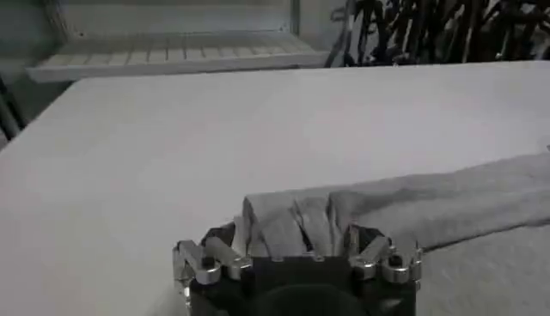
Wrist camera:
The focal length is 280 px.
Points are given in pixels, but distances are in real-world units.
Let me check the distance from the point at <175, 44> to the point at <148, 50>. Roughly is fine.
Straight line: 112 mm.
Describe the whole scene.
A black and silver gripper reaches in from the bottom edge to a bunched grey cloth lying across a white tabletop. Behind the table, a pale slatted shelf or rack stands at the left, and a cluster of dark objects is at the upper right.
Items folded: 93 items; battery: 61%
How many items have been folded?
93 items
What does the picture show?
A dark gripper with metal linkages is at a bunched piece of grey cloth on a white surface.
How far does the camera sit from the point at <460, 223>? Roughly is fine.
245 mm or so.
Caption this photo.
Gripper at grey cloth on white table
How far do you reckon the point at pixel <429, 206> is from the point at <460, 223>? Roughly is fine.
About 28 mm, straight-line.
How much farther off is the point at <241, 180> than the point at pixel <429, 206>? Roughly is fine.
It's 50 mm farther away.
